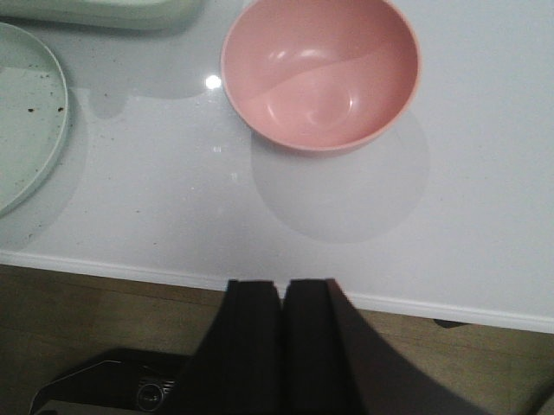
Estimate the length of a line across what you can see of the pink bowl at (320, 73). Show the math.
Physical span ≈ 13.1 cm
Edge pixels: (222, 75), (418, 75)
Apparent span = 418 − 222 = 196 px
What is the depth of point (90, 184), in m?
0.336
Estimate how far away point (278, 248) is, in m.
0.315
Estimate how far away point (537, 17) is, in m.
0.360
